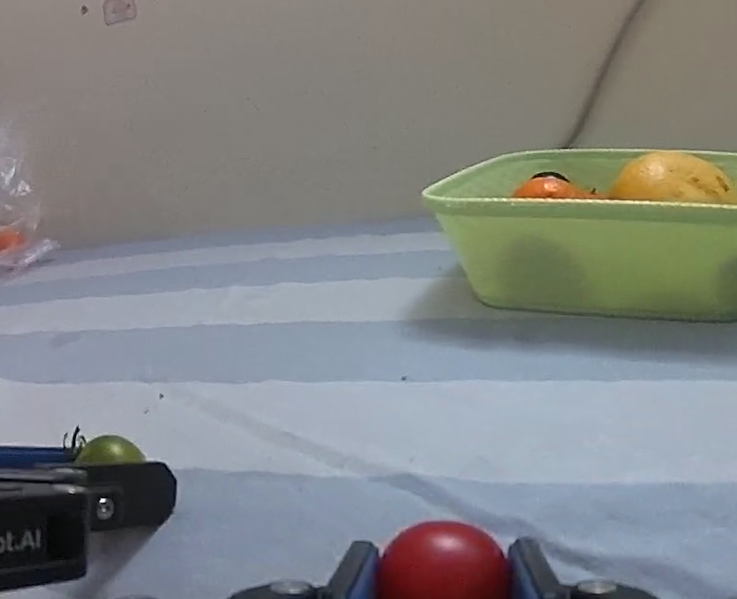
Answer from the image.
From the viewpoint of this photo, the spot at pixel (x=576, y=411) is 9 in away.
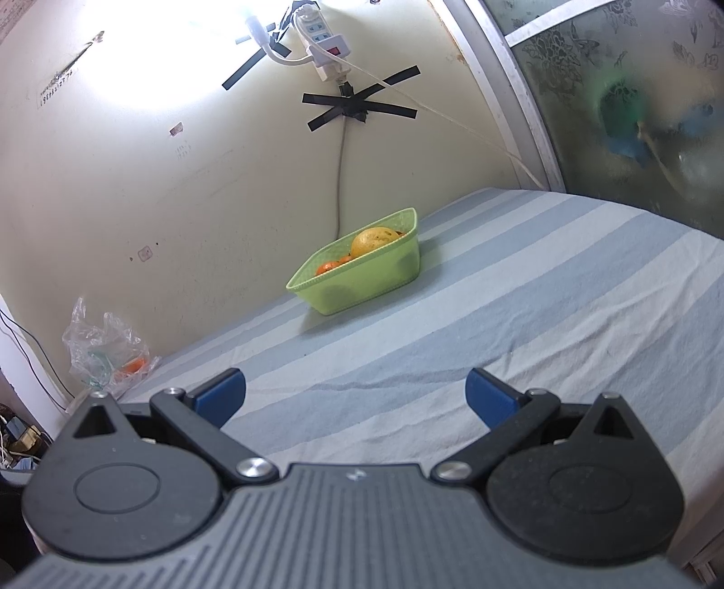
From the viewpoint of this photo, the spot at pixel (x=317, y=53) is 17 in away.
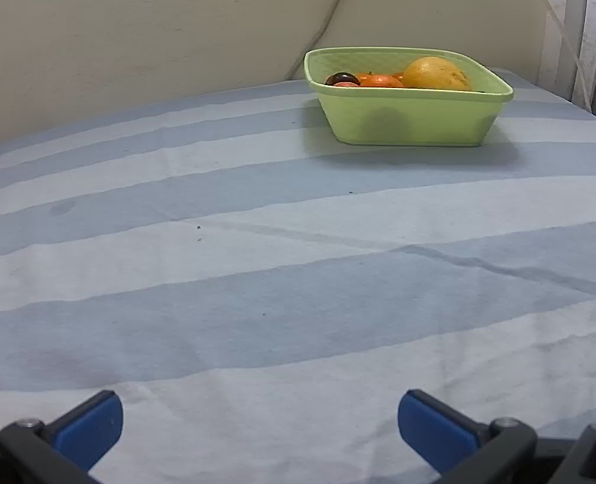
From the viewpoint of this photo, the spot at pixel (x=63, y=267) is 10 in away.
